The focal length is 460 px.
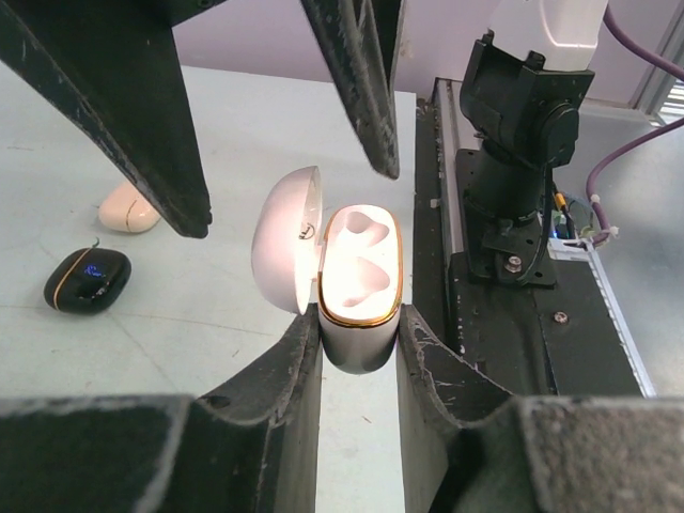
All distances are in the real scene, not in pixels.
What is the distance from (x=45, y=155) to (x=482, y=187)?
0.416 meters

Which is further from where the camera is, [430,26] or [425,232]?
[430,26]

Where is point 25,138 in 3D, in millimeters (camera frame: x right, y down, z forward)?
(-320, -120, 483)

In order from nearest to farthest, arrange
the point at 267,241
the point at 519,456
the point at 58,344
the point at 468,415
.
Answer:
the point at 519,456
the point at 468,415
the point at 267,241
the point at 58,344

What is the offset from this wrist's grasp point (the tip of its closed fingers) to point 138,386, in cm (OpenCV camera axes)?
(-12.9, 6.0, 13.4)

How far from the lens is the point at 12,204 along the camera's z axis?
0.404 meters

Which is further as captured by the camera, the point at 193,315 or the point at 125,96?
the point at 193,315

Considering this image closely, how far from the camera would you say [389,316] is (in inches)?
4.54

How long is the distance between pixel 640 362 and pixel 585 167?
274 mm

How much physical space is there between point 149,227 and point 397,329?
31.3 centimetres

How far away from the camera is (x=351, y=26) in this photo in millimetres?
103

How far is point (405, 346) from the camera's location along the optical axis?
4.23 inches

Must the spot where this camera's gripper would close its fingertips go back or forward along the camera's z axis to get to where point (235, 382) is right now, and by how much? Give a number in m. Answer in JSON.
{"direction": "back", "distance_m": 0.061}

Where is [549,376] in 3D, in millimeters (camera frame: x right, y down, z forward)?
(138, 80, 294)

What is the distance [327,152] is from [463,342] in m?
0.272

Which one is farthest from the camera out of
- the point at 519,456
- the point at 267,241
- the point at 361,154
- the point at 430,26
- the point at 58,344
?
the point at 430,26

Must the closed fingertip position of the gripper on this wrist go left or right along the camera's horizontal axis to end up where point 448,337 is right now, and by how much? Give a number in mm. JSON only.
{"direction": "right", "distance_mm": 70}

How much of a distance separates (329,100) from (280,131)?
4.14 inches

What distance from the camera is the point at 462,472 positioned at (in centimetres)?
5.3

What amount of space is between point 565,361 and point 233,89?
0.508 meters

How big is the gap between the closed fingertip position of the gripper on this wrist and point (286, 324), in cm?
18.2

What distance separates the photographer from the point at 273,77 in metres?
0.638

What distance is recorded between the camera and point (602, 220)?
1.365ft

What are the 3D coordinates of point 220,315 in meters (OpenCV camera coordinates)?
(-0.084, 0.041, 0.325)

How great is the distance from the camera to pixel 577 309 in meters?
0.336

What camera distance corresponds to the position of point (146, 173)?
138 mm

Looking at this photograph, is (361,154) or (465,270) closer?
(465,270)
